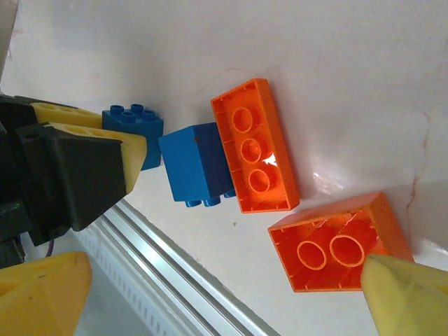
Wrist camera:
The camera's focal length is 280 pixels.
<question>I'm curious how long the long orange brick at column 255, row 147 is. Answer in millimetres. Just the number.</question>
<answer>63</answer>
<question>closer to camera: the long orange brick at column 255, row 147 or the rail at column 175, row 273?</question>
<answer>long orange brick</answer>
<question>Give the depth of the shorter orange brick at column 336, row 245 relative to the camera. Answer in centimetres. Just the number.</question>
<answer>10.9</answer>
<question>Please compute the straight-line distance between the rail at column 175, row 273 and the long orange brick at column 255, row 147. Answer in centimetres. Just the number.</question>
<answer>15.4</answer>
